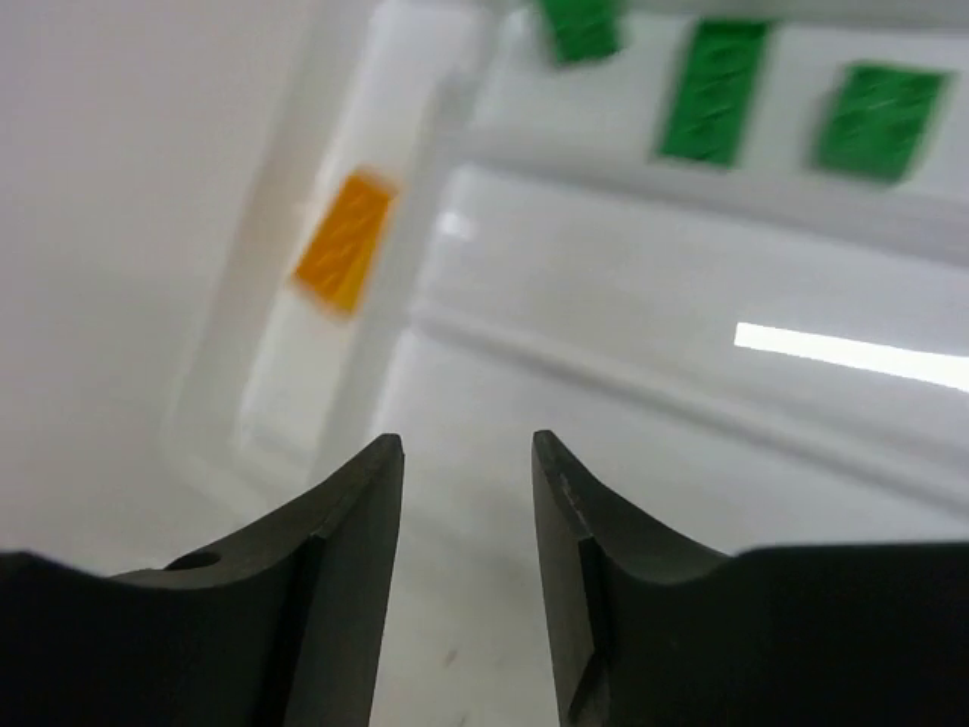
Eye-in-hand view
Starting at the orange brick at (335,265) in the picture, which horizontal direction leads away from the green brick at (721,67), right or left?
left
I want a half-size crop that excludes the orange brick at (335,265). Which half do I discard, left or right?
left
